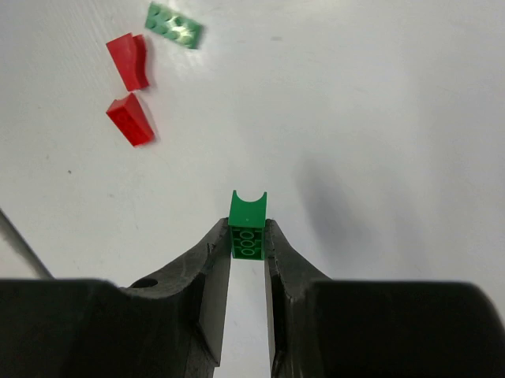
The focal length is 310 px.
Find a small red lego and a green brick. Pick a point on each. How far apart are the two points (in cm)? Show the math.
Small red lego: pixel (125, 112), depth ≈ 21.1 cm
Green brick: pixel (167, 23), depth ≈ 19.6 cm
Gap in the image plane ≈ 6.3 cm
Depth gap = 21.1 - 19.6 = 1.5 cm
Straight-line distance = √(gap in the image plane² + depth gap²) = √(6.3² + 1.5²) = 6.5 cm
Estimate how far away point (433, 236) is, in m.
0.238
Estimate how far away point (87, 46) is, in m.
0.212
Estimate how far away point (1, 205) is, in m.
0.274
